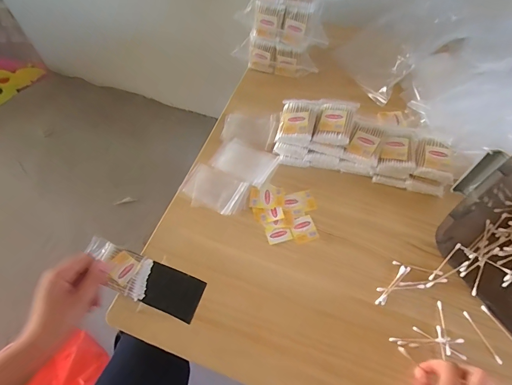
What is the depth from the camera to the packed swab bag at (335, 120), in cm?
56.5
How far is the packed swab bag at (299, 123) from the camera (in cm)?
57.2
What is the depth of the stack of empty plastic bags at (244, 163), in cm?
61.2
